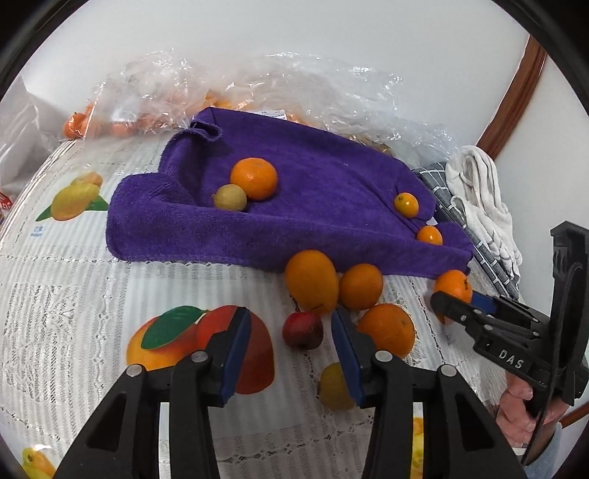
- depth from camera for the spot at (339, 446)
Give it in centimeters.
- Around 9.2 cm
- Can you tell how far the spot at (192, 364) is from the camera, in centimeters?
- Around 6.9 cm
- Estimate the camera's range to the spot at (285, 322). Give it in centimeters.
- Around 12.3 cm
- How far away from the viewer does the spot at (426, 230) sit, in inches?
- Around 8.8 in
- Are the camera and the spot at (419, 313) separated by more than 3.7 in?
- Yep
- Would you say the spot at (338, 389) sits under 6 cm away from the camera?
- Nope
